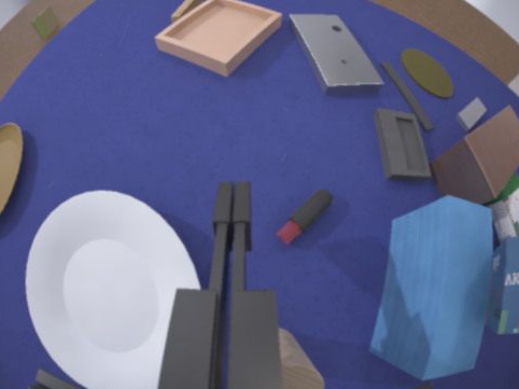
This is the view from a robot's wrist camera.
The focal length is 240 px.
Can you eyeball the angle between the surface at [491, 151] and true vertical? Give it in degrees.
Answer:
90
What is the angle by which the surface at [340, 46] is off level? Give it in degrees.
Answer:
0
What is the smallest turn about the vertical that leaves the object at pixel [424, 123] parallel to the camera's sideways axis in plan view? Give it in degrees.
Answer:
72
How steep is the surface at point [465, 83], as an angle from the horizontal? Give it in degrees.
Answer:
0
